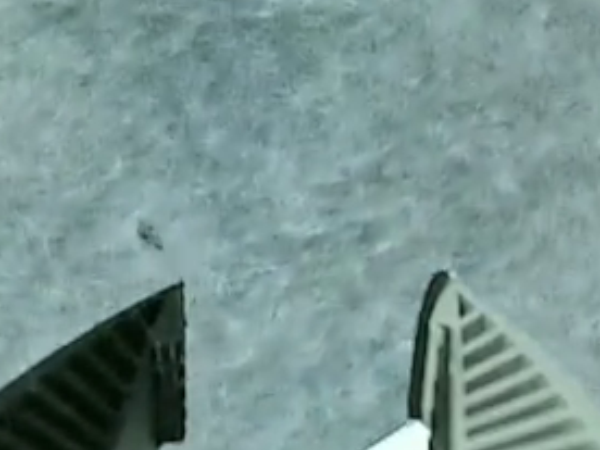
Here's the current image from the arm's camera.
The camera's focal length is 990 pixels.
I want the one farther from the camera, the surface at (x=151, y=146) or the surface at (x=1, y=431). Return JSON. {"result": "surface at (x=151, y=146)"}
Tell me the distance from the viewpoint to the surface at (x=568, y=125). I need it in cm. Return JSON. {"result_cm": 20.0}
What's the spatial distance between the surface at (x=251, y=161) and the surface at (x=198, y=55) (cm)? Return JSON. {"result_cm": 2.4}
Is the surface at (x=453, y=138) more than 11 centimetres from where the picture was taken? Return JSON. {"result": true}
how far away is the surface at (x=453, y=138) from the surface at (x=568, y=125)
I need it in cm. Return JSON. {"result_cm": 2.2}
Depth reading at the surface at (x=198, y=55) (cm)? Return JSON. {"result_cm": 19.2}
